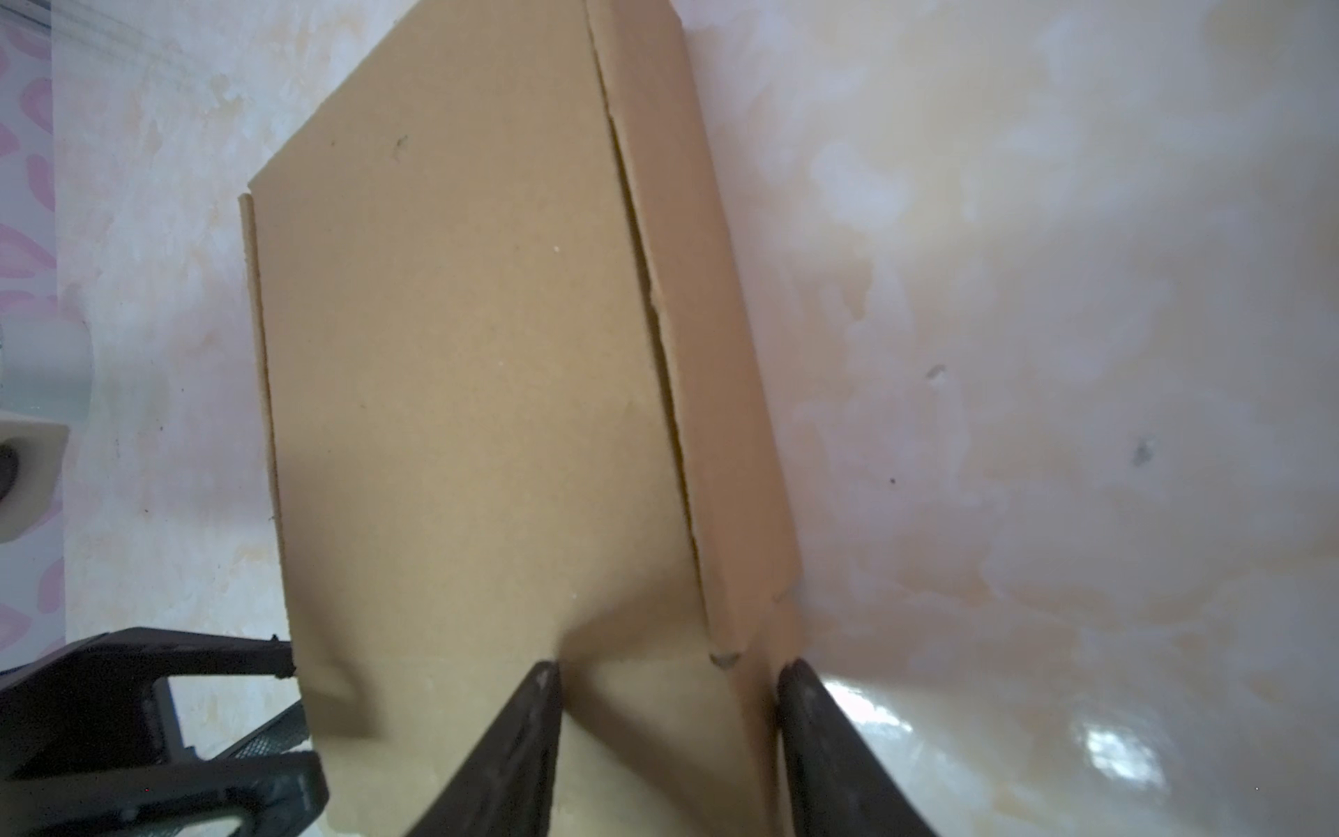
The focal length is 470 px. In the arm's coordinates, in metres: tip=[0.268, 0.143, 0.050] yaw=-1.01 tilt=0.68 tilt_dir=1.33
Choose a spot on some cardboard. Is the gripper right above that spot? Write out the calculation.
Cardboard: at (518, 408)
Going straight down, the gripper lands at: (660, 688)
Gap right in the picture ≈ -0.029 m
Gap up in the picture ≈ 0.053 m
Picture right, in the arm's axes = (cos(yaw), sin(yaw)) = (cos(-1.01), sin(-1.01)) = (0.532, -0.847)
Picture up, in the arm's axes = (-sin(yaw), cos(yaw)) = (0.847, 0.532)
Move = gap right · picture right + gap up · picture up = -0.029 · (0.532, -0.847) + 0.053 · (0.847, 0.532) = (0.029, 0.053) m
Target = tip + move = (0.268, 0.143) + (0.029, 0.053) = (0.297, 0.196) m
Length of the move = √(0.029² + 0.053²) = 0.060 m
Lined up (within 0.02 m)? 0.060 ≥ 0.02, so no
